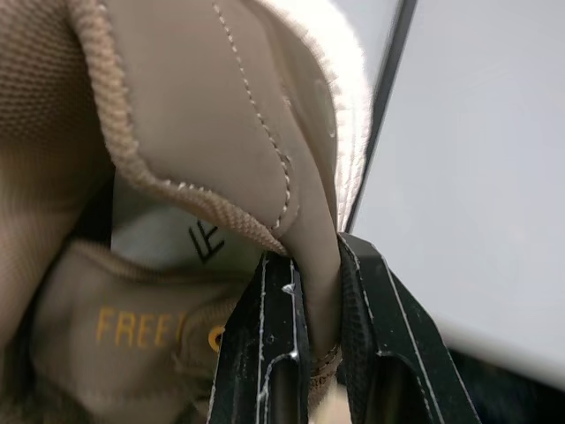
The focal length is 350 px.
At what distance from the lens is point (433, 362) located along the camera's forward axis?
60 millimetres

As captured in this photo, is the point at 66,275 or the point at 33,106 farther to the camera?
the point at 66,275

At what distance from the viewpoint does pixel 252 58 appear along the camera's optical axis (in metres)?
0.065

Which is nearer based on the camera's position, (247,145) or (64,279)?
(247,145)

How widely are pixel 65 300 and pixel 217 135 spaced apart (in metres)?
0.069

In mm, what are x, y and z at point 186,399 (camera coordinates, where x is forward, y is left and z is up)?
(91, 26, -49)

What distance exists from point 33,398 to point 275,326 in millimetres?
79

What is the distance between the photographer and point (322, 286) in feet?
0.256

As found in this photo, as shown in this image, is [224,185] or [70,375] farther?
[70,375]

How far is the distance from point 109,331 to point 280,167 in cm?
6.7

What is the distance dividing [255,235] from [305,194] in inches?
0.54

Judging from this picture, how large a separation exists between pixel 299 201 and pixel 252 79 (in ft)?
0.085

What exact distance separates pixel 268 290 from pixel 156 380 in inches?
1.84

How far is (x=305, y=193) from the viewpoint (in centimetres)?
7.3

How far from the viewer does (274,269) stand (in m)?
0.072

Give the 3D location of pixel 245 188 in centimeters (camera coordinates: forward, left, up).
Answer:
(6.5, 0.7, 0.5)

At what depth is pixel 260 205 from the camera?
67mm

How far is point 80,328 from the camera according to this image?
9.3 centimetres

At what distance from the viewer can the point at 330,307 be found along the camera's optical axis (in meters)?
0.080

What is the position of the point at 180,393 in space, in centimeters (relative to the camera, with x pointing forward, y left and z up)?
(9.1, 2.7, -4.7)

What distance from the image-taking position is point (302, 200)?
2.87 inches
